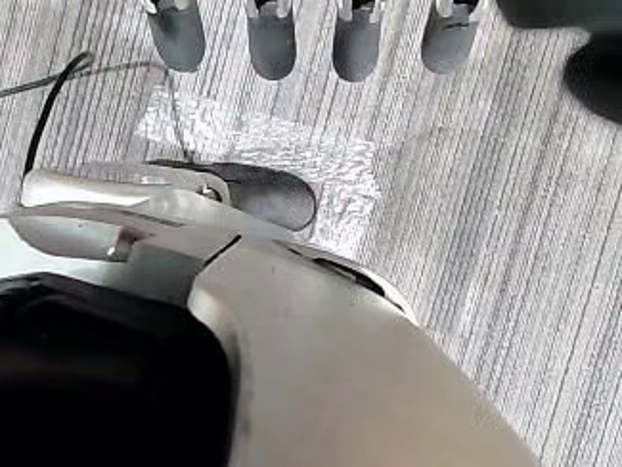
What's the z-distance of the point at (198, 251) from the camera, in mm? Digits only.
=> 144
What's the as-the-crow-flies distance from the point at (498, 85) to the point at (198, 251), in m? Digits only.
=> 0.518
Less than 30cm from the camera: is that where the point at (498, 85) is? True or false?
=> false
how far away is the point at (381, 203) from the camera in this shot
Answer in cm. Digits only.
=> 60.1
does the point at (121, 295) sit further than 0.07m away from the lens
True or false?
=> true
